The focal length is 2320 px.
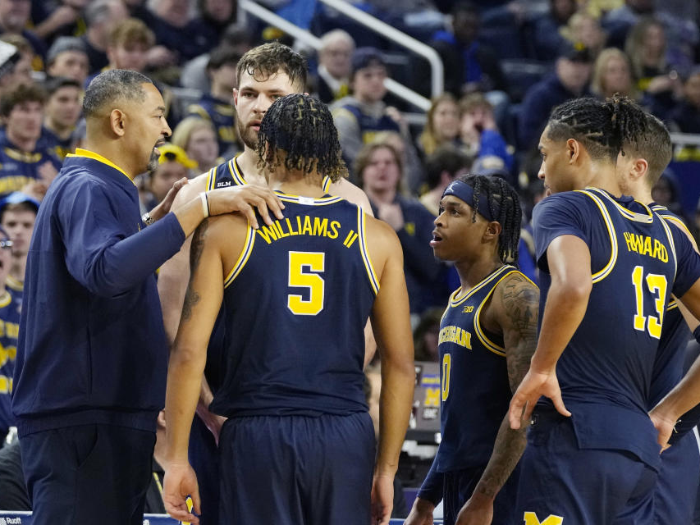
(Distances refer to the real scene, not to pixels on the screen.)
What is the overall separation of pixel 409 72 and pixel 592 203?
17.2m

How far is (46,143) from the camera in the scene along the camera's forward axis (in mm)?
17840

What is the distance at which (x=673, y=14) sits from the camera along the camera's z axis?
29651 millimetres

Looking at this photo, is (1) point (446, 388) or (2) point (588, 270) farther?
(1) point (446, 388)

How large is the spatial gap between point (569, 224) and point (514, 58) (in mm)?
21478

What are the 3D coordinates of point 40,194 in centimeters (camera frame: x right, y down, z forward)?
(-227, -50, 1696)

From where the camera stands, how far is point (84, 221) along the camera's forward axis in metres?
7.95

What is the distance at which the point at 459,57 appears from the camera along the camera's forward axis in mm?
25400

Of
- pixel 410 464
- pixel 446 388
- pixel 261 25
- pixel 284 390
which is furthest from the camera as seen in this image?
pixel 261 25

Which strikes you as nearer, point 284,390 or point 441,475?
point 284,390

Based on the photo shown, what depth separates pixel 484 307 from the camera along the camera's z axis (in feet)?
28.9

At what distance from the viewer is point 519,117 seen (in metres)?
24.9

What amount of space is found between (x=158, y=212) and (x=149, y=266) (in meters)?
1.79

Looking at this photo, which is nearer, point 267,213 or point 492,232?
point 267,213

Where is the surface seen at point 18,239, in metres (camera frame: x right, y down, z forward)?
(-2.30, -0.16, 16.07)

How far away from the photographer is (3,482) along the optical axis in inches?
443

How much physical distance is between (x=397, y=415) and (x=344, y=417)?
1.30 ft

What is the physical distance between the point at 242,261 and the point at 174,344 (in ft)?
1.17

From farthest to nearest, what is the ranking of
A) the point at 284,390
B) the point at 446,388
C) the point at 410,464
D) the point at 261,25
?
1. the point at 261,25
2. the point at 410,464
3. the point at 446,388
4. the point at 284,390

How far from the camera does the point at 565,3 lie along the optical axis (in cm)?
2900

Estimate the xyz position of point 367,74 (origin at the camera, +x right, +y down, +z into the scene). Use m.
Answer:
(0.16, -1.69, 20.83)

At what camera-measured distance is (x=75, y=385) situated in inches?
318

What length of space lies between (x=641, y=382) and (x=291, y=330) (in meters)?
1.36
